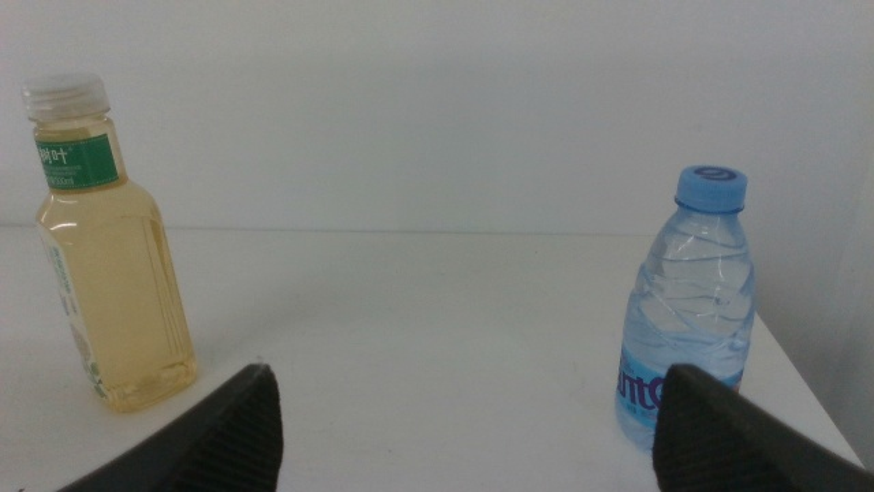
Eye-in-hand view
| required lateral move for the bottle at (99, 216) | left |
| required lateral move for the blue cap at (712, 186) | right |
| fingers to the blue cap at (712, 186) forward along the approach axis | 18.3 cm |
